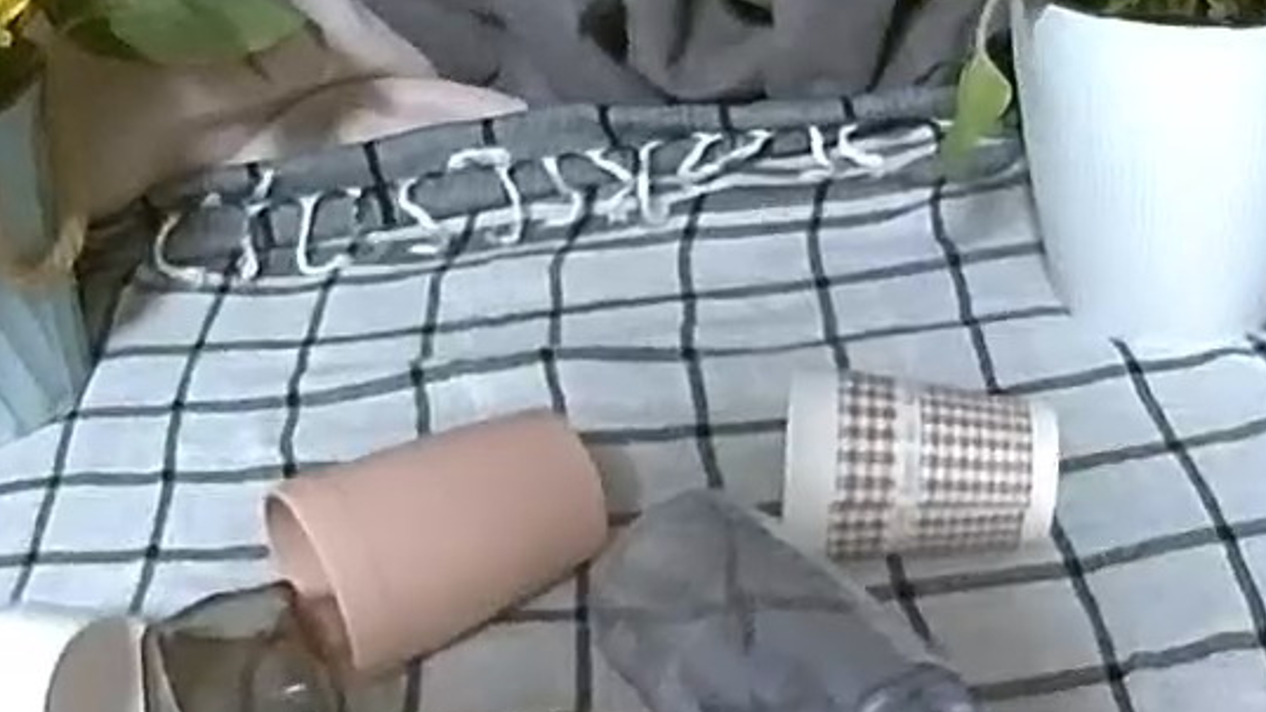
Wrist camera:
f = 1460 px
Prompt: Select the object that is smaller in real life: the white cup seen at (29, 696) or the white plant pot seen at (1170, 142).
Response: the white cup

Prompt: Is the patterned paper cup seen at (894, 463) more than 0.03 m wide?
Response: yep

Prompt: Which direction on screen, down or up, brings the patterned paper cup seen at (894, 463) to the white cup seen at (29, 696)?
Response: down

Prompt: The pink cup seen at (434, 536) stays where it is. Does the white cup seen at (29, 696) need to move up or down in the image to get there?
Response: up

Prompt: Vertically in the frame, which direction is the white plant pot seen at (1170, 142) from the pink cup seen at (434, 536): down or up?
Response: up

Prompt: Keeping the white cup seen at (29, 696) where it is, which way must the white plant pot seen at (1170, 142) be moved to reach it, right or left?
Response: left

